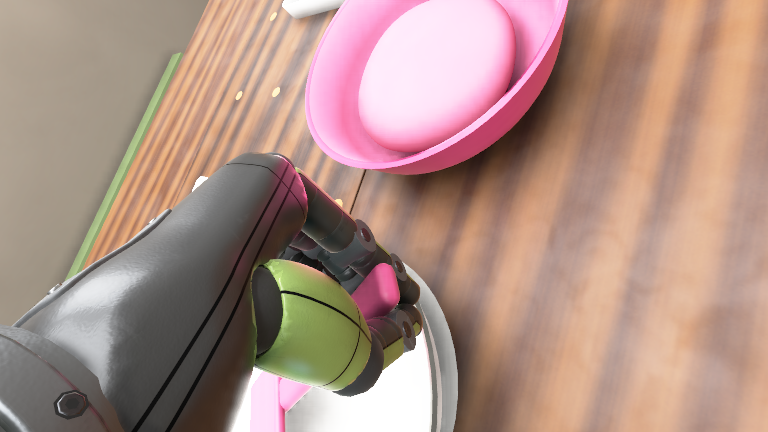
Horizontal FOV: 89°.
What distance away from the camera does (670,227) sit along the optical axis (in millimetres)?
245

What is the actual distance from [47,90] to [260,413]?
4.774ft

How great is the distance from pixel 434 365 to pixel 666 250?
15.9cm

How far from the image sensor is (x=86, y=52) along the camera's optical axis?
1291mm

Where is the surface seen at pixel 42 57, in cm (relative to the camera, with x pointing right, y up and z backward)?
(-104.8, 48.6, -121.1)

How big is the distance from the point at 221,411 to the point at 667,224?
27.2 centimetres

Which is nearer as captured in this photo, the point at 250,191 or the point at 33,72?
the point at 250,191

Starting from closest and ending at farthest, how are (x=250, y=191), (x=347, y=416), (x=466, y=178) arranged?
(x=250, y=191) < (x=347, y=416) < (x=466, y=178)

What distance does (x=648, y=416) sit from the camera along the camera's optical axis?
0.725ft

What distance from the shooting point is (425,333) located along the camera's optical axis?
0.237 metres

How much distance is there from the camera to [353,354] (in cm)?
11.3

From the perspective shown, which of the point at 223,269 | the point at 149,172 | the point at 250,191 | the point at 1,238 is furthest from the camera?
the point at 1,238

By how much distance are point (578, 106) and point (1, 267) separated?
161.7cm

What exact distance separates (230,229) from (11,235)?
1576mm

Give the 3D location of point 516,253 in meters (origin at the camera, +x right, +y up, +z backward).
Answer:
(0.099, -0.028, -0.295)

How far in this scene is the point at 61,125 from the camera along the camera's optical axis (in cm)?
126.9

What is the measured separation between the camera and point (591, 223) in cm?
27.2

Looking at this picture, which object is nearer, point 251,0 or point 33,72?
point 251,0

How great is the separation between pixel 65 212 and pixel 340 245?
1550 millimetres

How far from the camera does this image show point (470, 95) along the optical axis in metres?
0.306

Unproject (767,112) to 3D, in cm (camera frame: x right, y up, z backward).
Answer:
(23.0, 6.2, -23.7)

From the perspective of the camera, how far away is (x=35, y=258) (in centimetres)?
126.6

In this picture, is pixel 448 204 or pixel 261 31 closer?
pixel 448 204
